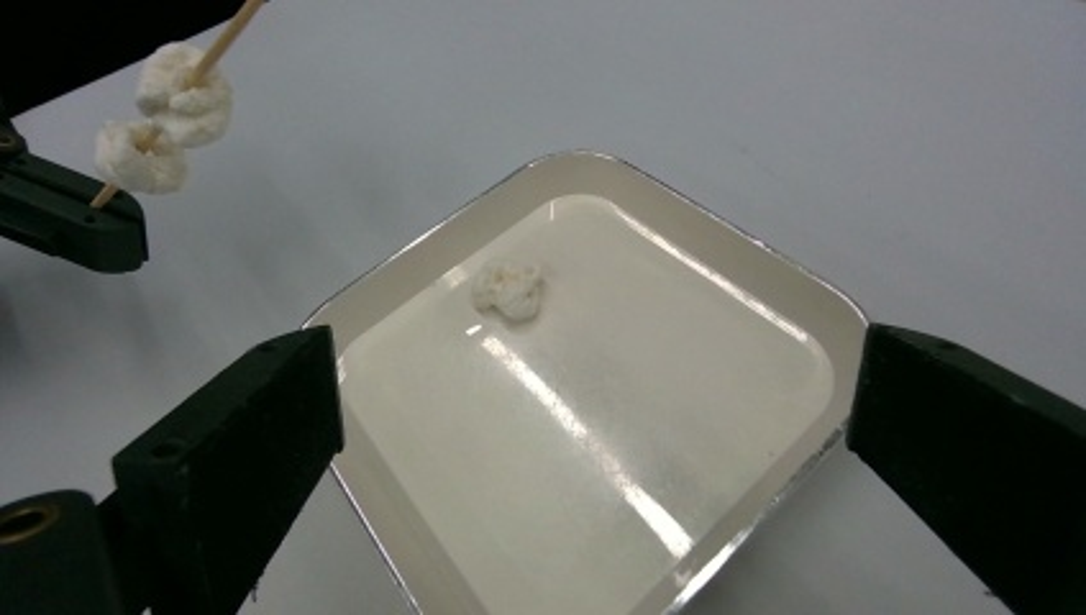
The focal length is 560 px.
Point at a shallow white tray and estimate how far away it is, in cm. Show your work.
Location: (582, 442)
Edge pixels: (377, 539), (788, 259)
Apparent size = √((788 - 377)² + (539 - 259)²) = 497 px
Real size ≈ 15.4 cm
Distance = focal length · real size / apparent size = 560 · 15.4 / 497 = 17.4 cm
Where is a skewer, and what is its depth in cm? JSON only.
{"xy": [149, 142], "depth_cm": 15.1}
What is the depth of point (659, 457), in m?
0.165
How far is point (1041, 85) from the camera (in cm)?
23.2
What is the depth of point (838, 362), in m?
0.168
